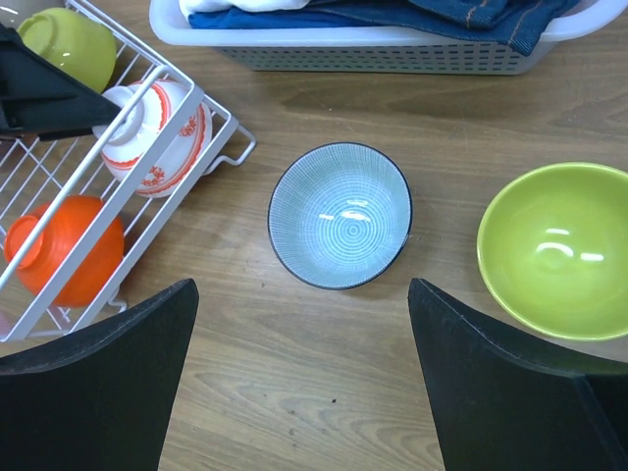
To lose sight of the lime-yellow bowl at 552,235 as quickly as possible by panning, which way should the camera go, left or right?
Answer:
left
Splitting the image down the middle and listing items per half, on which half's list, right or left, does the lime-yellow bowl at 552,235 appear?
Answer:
right
